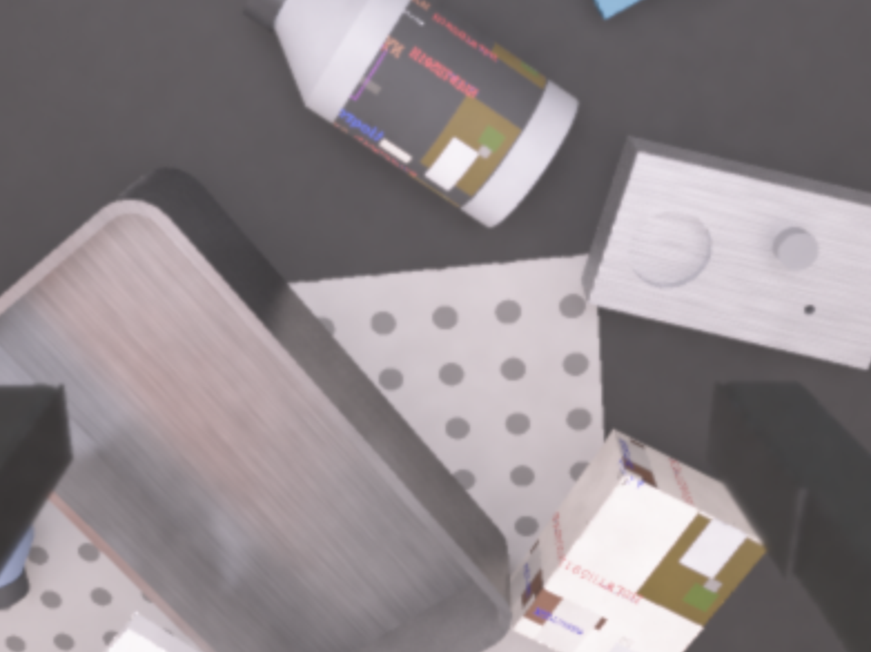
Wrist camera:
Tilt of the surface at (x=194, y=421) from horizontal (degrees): 0°
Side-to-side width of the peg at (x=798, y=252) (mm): 16 mm
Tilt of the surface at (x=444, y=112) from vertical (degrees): 85°
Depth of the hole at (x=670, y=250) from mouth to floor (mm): 6 mm
